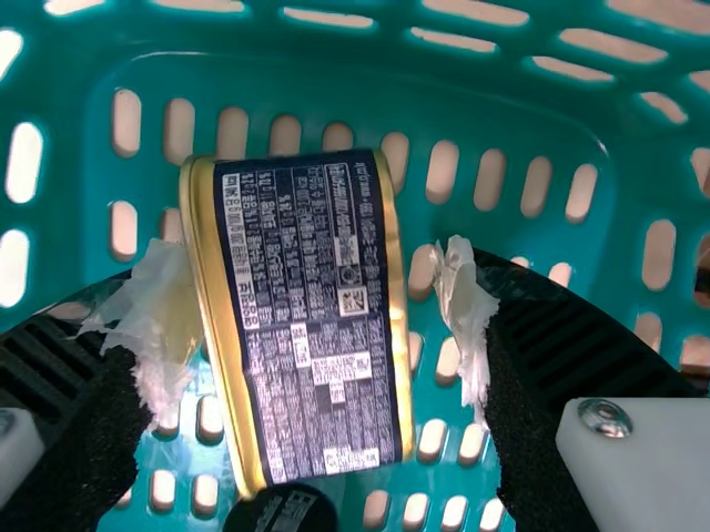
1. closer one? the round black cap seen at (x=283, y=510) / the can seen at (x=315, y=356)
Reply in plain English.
The can sits closer.
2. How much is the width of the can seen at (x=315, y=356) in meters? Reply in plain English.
Maybe 0.049 m.
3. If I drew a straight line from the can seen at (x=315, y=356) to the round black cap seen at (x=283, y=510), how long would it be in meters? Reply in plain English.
That's roughly 0.077 m.
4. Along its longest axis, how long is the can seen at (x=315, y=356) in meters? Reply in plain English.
0.085 m, roughly.
